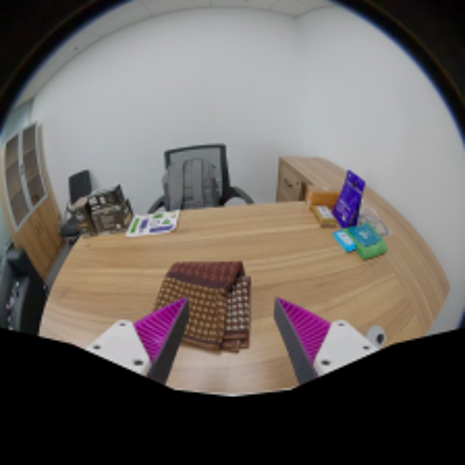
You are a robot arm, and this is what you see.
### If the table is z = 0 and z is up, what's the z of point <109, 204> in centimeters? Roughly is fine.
Approximately 12 centimetres

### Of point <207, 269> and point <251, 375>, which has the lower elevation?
Point <251, 375>

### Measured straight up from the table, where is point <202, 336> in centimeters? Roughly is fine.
Approximately 3 centimetres

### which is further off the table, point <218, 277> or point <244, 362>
Point <218, 277>

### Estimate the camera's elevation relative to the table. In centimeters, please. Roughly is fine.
Approximately 35 centimetres

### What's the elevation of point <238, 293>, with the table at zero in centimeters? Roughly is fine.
Approximately 3 centimetres

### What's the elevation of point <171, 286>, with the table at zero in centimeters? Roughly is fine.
Approximately 5 centimetres

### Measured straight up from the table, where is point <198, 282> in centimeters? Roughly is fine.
Approximately 5 centimetres

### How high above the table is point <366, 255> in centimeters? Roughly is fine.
Approximately 2 centimetres

